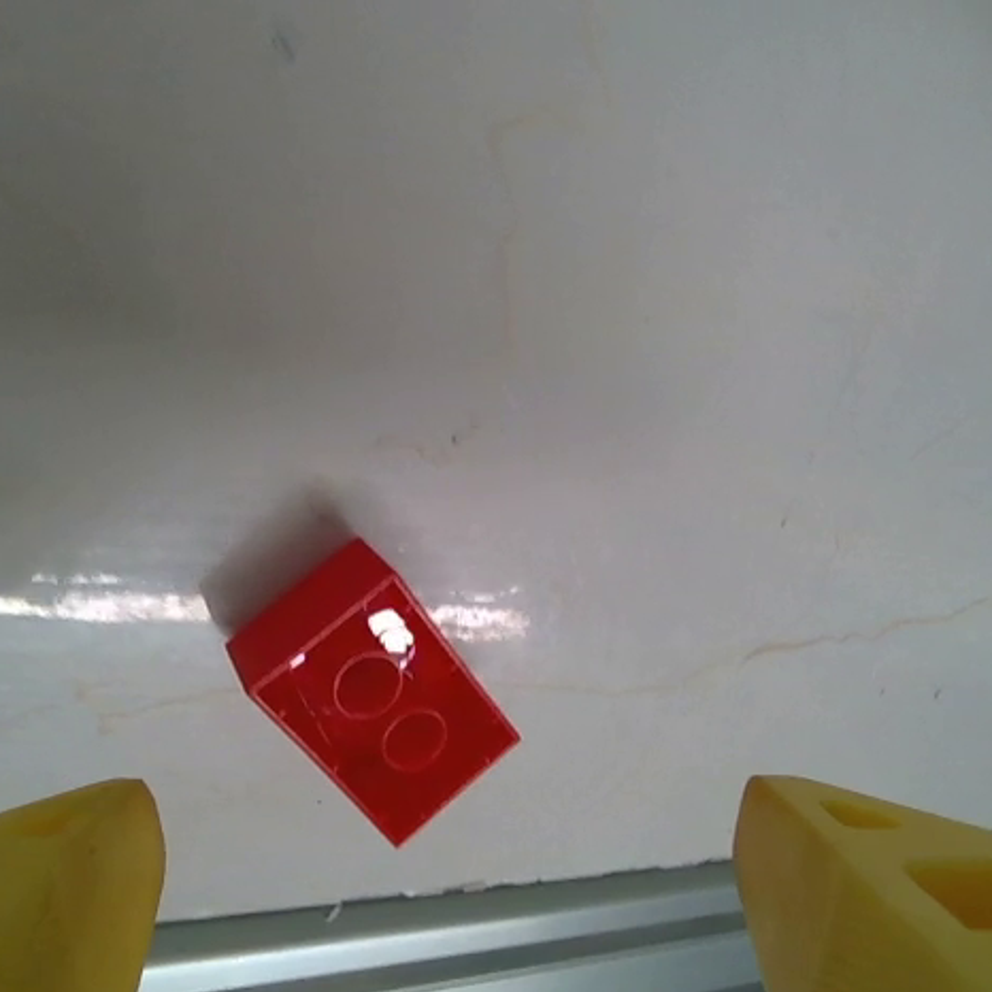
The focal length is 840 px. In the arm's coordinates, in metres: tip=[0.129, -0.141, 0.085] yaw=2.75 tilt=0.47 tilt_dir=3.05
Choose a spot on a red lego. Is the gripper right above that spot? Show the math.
Red lego: at (350, 665)
Where the gripper would land: (308, 636)
Gap right in the picture ≈ 0.006 m
Gap up in the picture ≈ -0.005 m
Picture right, in the arm's axes = (cos(yaw), sin(yaw)) = (cos(2.75), sin(2.75)) = (-0.924, 0.382)
Picture up, in the arm's axes = (-sin(yaw), cos(yaw)) = (-0.382, -0.924)
Move = gap right × picture right + gap up × picture up = 0.006 × (-0.924, 0.382) + (-0.005) × (-0.382, -0.924) = (-0.004, 0.007) m
Target = tip + move = (0.129, -0.141) + (-0.004, 0.007) = (0.125, -0.134) m
Length of the move = √((-0.004)² + 0.007²) = 0.008 m
Lined up (within 0.02 m)? 0.008 < 0.02, so yes
